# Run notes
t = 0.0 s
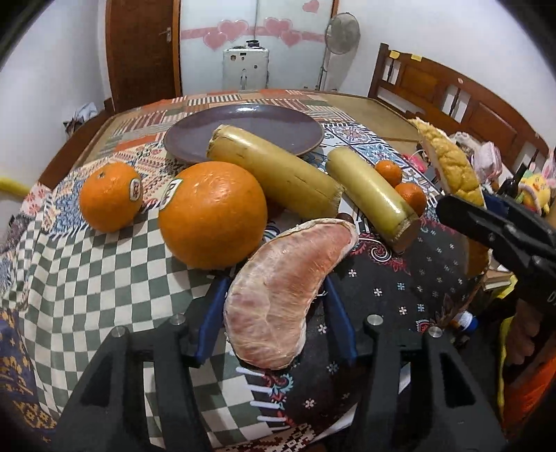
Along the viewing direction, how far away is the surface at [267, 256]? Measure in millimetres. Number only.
111

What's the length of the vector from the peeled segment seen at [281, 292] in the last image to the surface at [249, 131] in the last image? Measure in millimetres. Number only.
230

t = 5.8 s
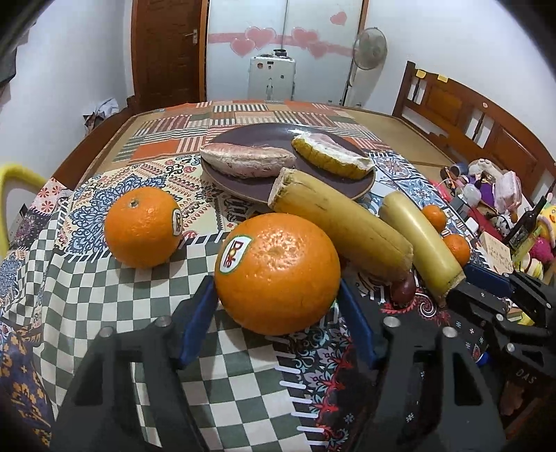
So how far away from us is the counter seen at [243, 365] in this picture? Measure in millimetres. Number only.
102

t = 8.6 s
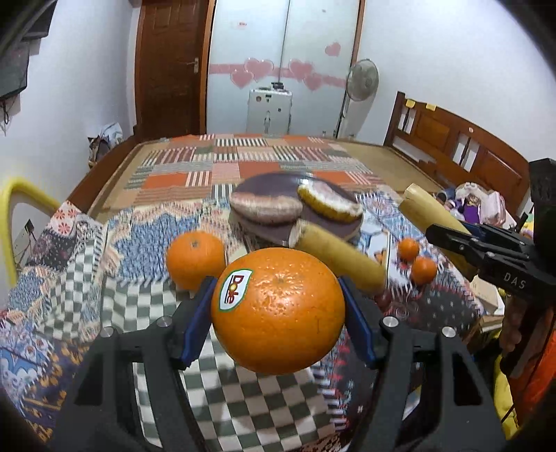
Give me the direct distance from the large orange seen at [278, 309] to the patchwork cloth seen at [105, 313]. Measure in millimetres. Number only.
185

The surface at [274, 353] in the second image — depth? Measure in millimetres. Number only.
108

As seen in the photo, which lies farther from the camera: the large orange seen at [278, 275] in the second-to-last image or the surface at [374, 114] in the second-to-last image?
surface at [374, 114] in the second-to-last image

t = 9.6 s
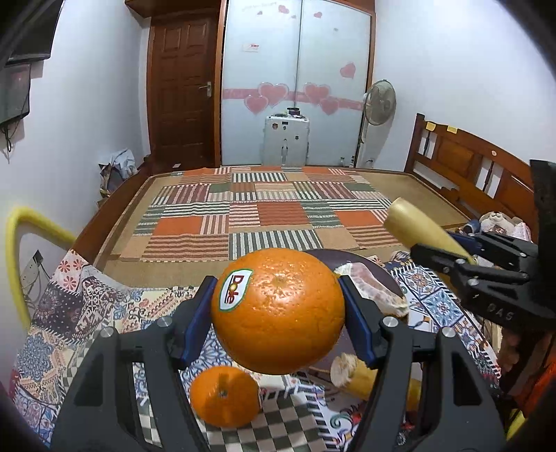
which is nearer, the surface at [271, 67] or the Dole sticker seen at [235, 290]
Dole sticker seen at [235, 290]

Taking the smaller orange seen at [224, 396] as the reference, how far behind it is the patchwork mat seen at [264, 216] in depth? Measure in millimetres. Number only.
673

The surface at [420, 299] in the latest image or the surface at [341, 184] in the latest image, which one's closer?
surface at [420, 299] in the latest image

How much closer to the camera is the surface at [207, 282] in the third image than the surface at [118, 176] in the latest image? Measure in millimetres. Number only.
1228

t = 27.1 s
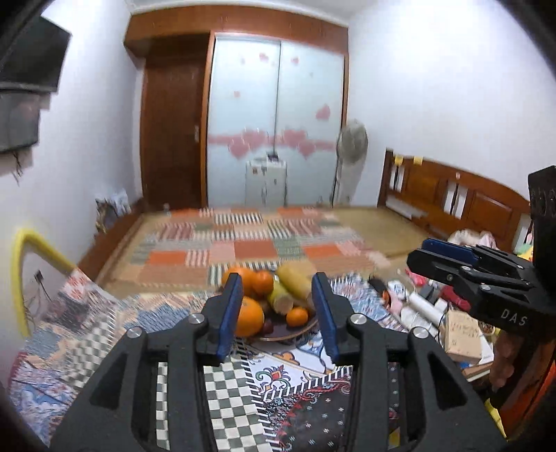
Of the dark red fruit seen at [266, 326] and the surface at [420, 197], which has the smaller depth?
dark red fruit seen at [266, 326]

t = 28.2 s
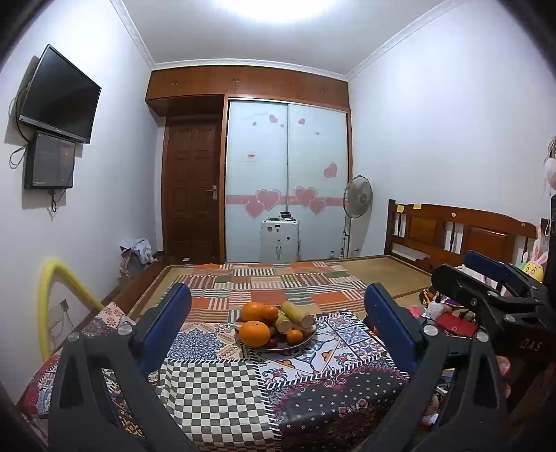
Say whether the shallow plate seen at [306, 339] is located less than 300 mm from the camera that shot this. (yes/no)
no

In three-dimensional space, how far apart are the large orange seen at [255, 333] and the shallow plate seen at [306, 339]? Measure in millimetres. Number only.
122

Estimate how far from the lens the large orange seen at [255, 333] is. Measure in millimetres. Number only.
383

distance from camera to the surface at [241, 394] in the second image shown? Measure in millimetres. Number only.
89

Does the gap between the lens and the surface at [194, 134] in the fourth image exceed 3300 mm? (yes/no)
no

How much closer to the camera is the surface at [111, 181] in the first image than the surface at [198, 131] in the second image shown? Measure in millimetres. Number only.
629

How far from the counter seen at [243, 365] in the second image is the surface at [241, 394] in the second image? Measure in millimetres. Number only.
18

